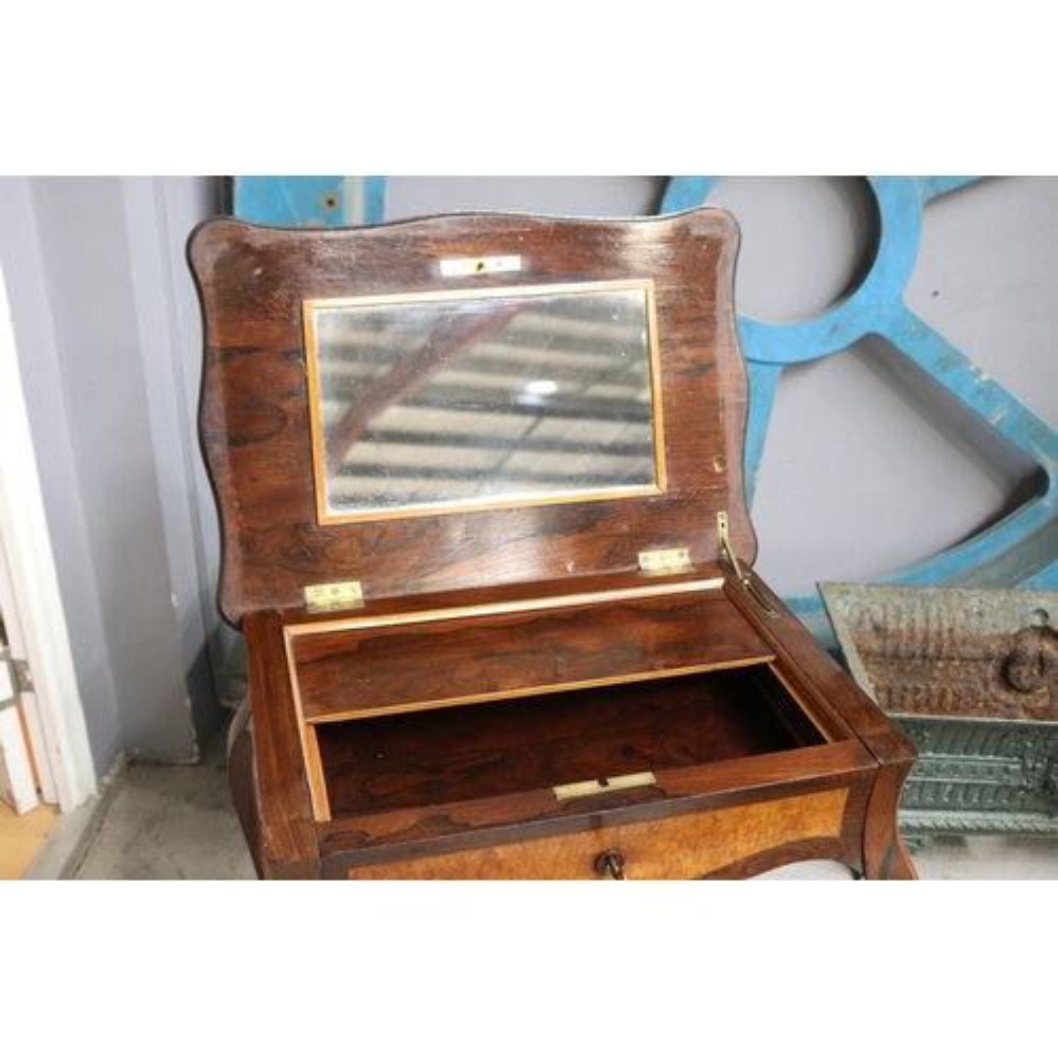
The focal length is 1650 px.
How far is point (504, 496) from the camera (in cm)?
162.9
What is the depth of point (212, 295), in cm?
154.1
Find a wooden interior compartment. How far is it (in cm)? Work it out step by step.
Position in the image: (559, 741)
Edges: (326, 771), (796, 707)
Span in pixels = √((796 − 326)² + (771 − 707)²) = 474 px
Actual span ≈ 46.0 cm
Distance from the camera = focal length × actual span ÷ span in pixels = 1650 × 46.0 ÷ 474 = 160.1 cm
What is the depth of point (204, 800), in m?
2.101
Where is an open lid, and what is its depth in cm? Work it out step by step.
Position in the image: (468, 398)
Edges: (202, 420), (743, 381)
Span in pixels = √((743 − 202)² + (420 − 381)²) = 542 px
Actual span ≈ 53.1 cm
Distance from the camera = focal length × actual span ÷ span in pixels = 1650 × 53.1 ÷ 542 = 161.7 cm
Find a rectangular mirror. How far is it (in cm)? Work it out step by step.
Position in the image: (483, 398)
Edges: (314, 415), (657, 386)
Span in pixels = √((657 − 314)² + (415 − 386)²) = 344 px
Actual span ≈ 33.7 cm
Distance from the camera = focal length × actual span ÷ span in pixels = 1650 × 33.7 ÷ 344 = 161.6 cm
